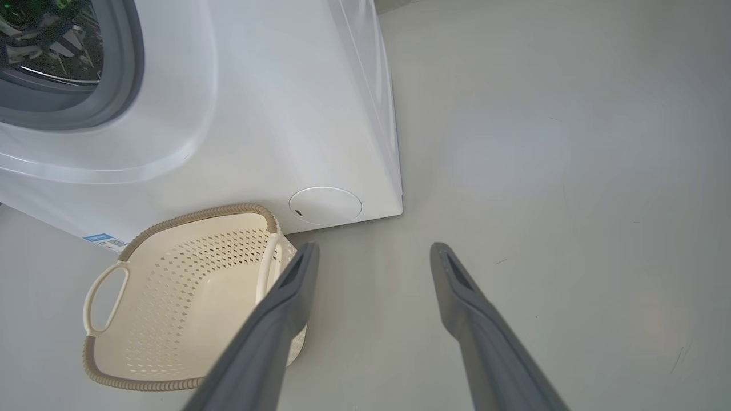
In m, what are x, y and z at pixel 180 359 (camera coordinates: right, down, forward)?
(-0.300, 0.248, 0.436)

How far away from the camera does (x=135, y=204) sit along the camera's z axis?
393 mm

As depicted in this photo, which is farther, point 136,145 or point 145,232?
point 145,232

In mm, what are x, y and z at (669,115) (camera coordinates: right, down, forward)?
(447, -135, 395)

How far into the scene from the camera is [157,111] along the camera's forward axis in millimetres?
285

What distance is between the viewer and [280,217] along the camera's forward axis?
0.436 m

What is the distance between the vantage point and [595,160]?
0.398 m

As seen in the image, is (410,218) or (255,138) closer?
(255,138)

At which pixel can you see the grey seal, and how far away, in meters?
[122, 73], 0.248 meters

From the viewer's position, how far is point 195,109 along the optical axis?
0.281 meters

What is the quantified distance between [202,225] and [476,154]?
453mm

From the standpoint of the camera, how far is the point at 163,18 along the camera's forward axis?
0.696 ft

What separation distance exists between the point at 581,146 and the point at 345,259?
400mm

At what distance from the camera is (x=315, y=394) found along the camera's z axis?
35.6cm

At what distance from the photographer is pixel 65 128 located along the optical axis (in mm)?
295

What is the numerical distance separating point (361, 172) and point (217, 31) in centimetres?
20.2

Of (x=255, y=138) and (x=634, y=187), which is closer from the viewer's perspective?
(x=255, y=138)

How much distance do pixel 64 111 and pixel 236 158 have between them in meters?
0.179
